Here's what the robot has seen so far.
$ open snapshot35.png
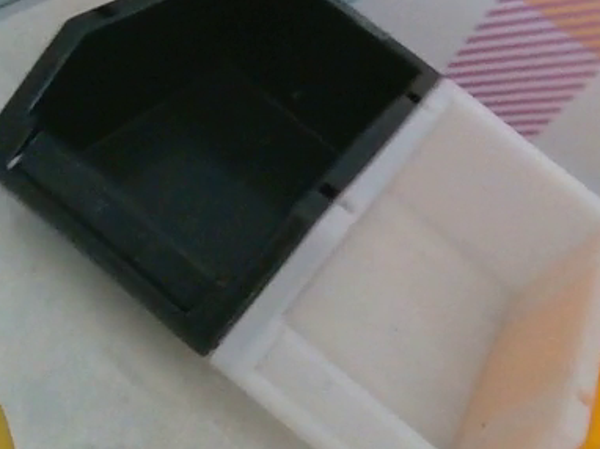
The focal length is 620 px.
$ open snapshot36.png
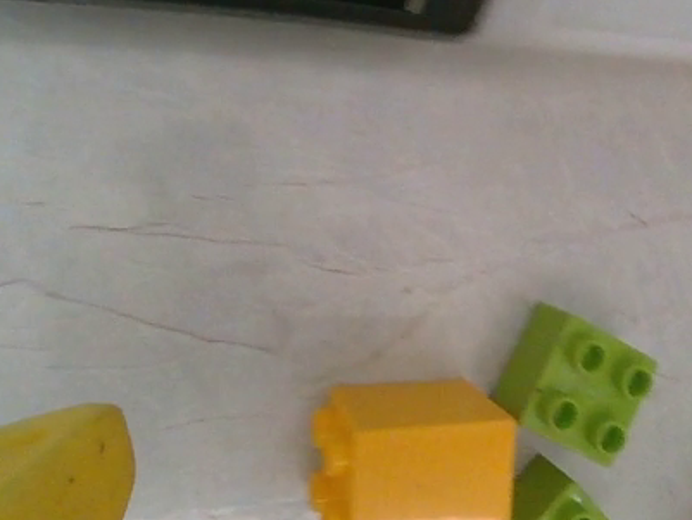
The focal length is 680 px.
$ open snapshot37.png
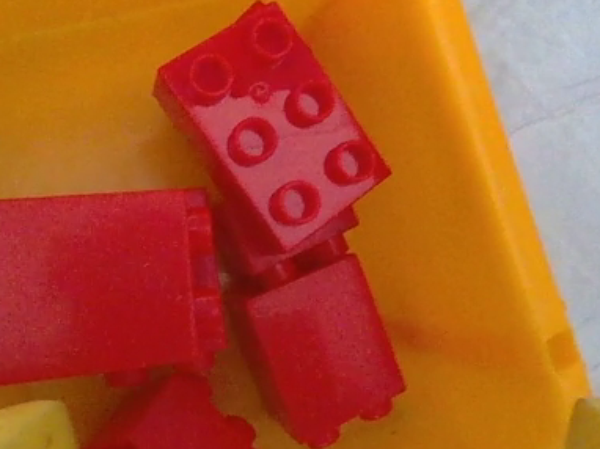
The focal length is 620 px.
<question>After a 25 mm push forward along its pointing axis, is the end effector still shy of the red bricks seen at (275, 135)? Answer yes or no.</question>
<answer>yes</answer>
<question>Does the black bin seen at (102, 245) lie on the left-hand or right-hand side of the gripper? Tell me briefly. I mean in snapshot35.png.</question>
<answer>Pretty sure it's left.</answer>
